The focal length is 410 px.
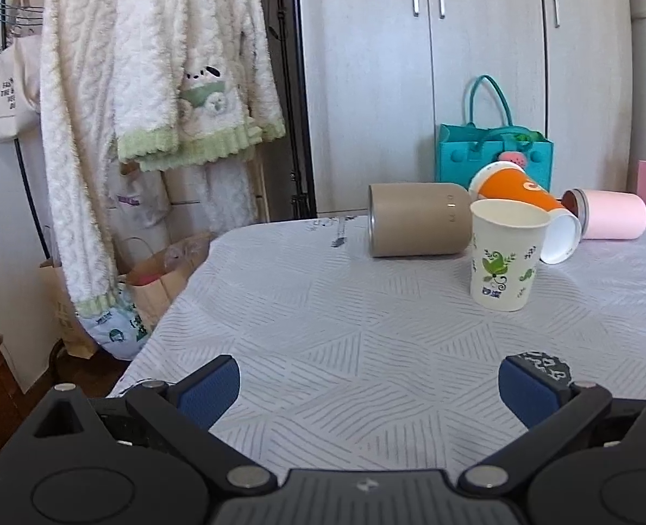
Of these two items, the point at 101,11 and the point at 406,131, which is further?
the point at 406,131

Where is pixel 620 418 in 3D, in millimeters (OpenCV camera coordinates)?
(70, 38, 72)

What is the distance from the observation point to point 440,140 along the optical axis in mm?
990

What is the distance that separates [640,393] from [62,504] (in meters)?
0.300

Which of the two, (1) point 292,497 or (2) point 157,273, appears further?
(2) point 157,273

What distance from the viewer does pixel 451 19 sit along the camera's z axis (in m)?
0.927

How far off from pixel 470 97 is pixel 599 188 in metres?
0.570

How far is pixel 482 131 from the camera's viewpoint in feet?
3.151

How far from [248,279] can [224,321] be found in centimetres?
7.6

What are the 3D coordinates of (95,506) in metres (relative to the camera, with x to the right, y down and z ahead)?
(-0.035, 0.036, 0.045)

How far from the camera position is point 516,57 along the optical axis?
3.134 feet

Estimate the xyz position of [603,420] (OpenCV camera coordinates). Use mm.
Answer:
(65, 38, 73)

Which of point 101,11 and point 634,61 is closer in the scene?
point 101,11

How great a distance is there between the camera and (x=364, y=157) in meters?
1.107

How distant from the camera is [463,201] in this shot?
38.7 centimetres

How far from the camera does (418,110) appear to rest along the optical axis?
1044mm

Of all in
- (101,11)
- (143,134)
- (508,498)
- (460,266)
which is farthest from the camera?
(101,11)

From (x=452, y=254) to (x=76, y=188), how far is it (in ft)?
2.586

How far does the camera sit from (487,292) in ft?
1.031

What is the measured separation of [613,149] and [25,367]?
2.123 meters

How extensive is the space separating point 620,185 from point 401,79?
2.746 ft

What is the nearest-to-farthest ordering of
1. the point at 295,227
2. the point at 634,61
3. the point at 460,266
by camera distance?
1. the point at 460,266
2. the point at 295,227
3. the point at 634,61

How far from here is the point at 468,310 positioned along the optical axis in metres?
0.322
